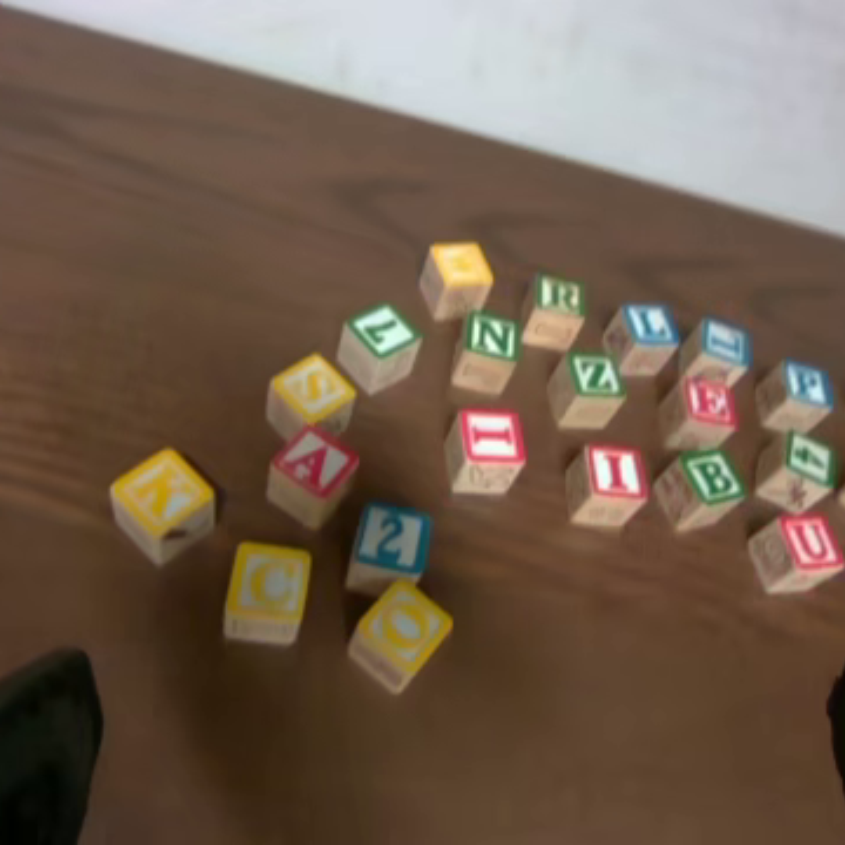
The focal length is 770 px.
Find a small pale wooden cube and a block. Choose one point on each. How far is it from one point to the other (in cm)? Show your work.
Small pale wooden cube: pixel (456, 282), depth ≈ 42.3 cm
Block: pixel (402, 630), depth ≈ 30.6 cm
Difference across the image ≈ 16.2 cm
Depth difference = 42.3 − 30.6 = 11.7 cm
Distance = √(difference across the image² + depth difference²) = √(16.2² + 11.7²) = 20.0 cm
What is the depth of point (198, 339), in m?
0.39
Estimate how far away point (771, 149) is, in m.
0.55
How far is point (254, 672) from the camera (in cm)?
31.1
